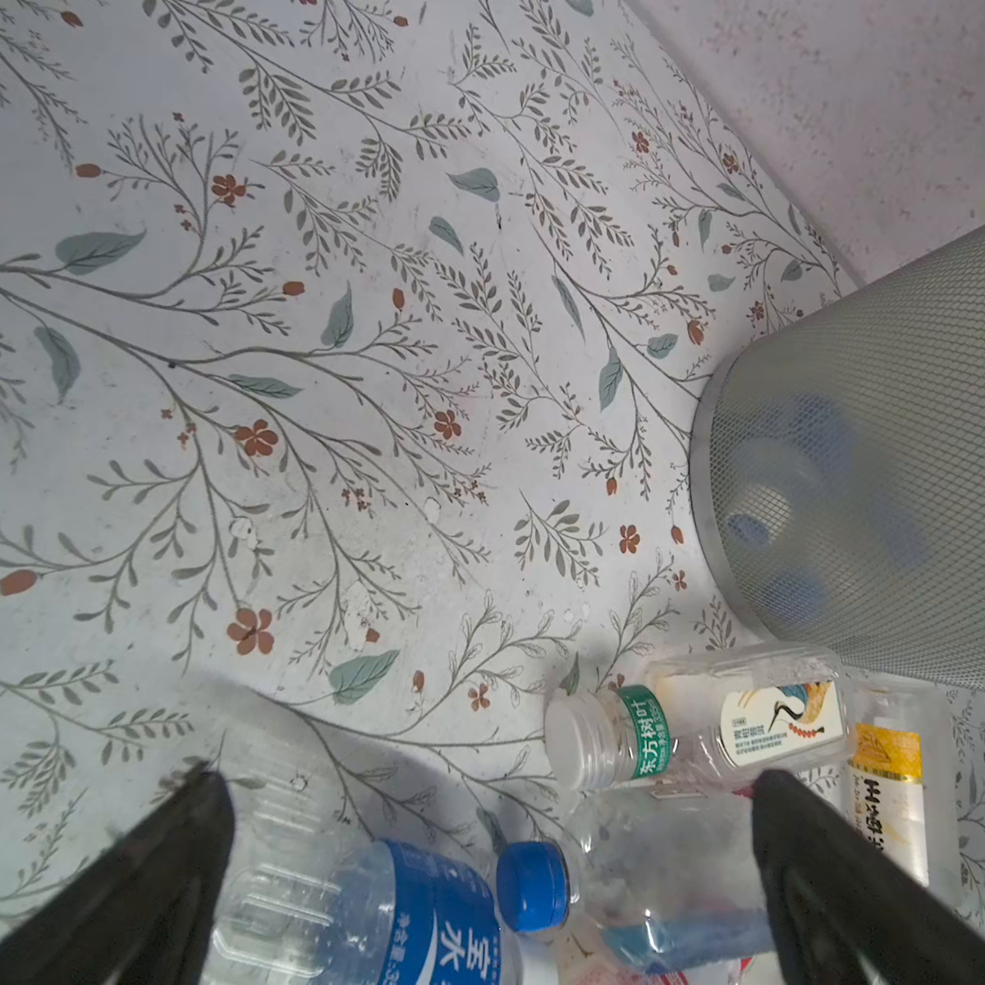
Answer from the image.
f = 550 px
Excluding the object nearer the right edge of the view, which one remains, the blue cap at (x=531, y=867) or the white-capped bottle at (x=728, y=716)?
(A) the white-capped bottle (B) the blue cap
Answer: (B) the blue cap
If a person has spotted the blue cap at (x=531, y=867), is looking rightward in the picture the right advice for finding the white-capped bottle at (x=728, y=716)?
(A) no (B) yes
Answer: (B) yes
